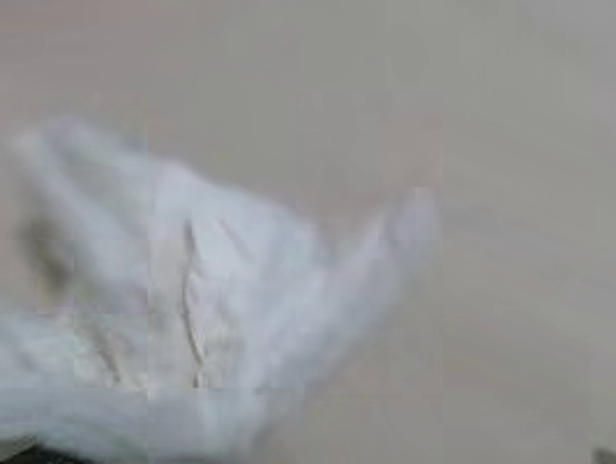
[request] Give me the depth of point x=529, y=257. Answer in cm. Answer in a sentence.
[reply] The depth is 13.5 centimeters.
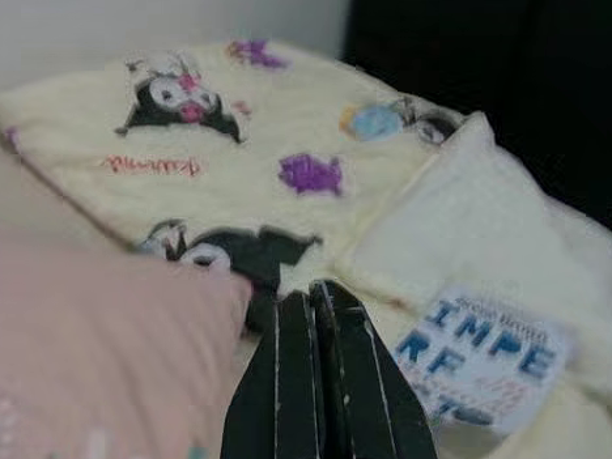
[request] Give me the depth of point x=372, y=225. Answer in cm. Answer in a sentence.
[reply] The depth is 78.5 centimeters.
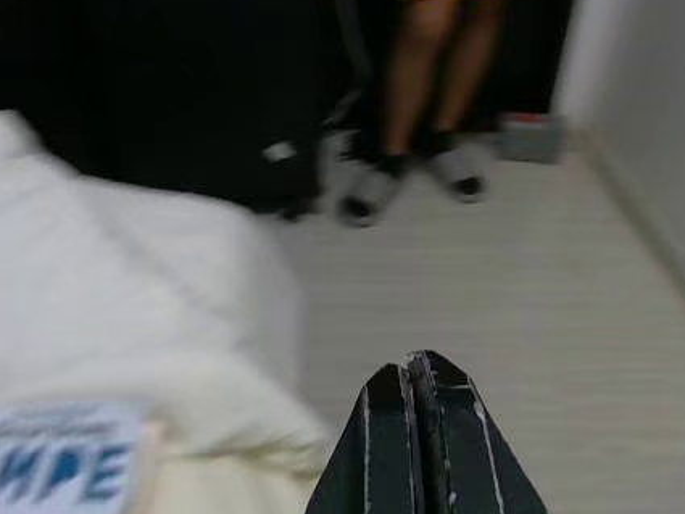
[request] Give me the depth of point x=170, y=484. Answer in cm. Answer in a sentence.
[reply] The depth is 52.5 centimeters.
